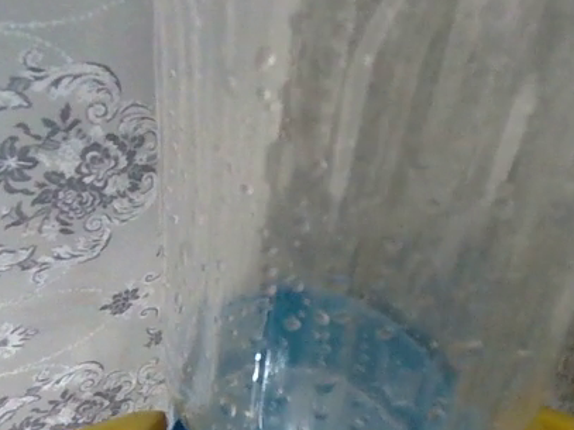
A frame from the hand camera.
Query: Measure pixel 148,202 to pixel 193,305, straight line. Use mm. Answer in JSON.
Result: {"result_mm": 39}
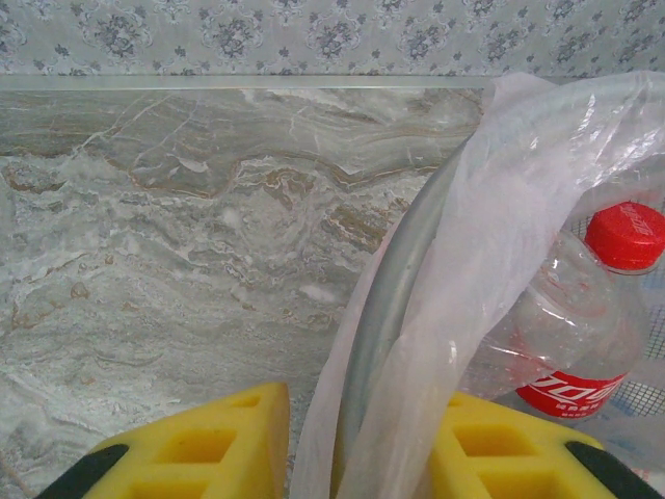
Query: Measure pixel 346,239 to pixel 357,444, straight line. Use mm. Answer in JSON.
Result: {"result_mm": 342}
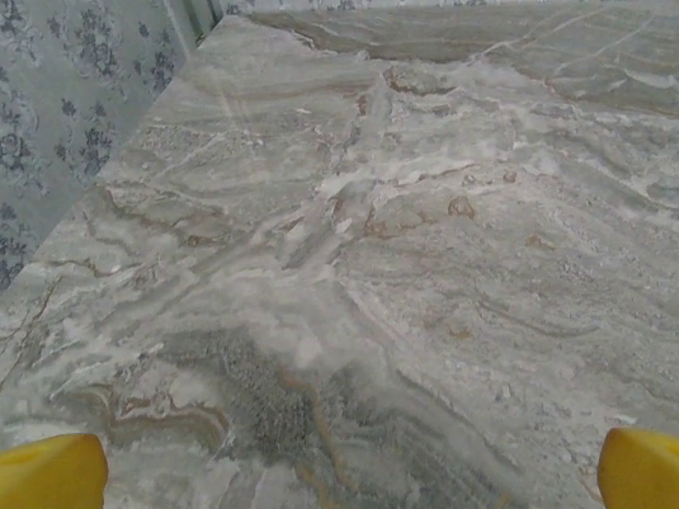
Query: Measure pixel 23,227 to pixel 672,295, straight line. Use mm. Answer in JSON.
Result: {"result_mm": 386}
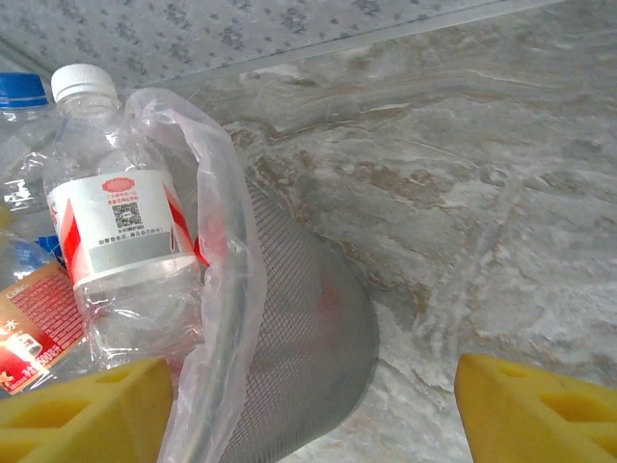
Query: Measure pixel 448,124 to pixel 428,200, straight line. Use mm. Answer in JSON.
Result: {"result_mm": 95}
